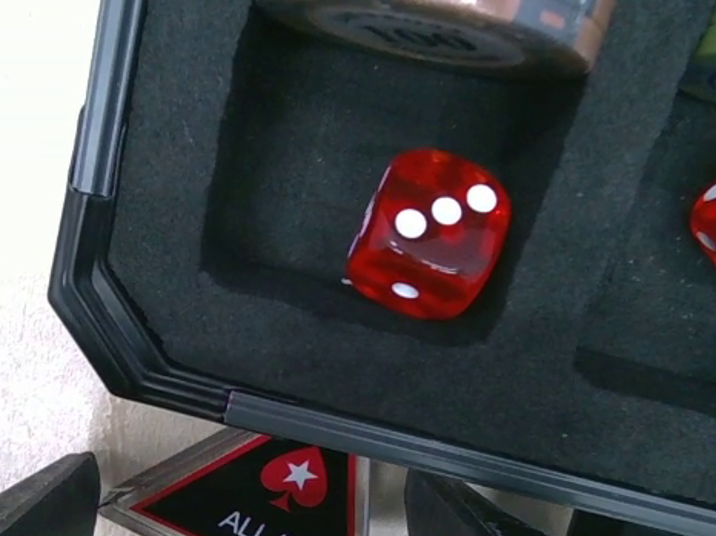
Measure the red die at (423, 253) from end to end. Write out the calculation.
Physical span ≈ 2.3 cm
Endpoints: (399, 312), (464, 159)
Apparent span = √((464 − 399)² + (312 − 159)²) = 166 px
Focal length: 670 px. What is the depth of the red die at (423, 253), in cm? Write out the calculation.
Distance = focal length × physical span ÷ apparent span = 670 × 2.3 ÷ 166 = 9.3 cm
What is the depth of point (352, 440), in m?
0.092
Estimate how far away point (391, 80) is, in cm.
9.7
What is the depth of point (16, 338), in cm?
14.5
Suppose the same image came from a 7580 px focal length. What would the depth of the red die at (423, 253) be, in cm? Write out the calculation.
Distance = focal length × physical span ÷ apparent span = 7580 × 2.3 ÷ 166 = 105.0 cm
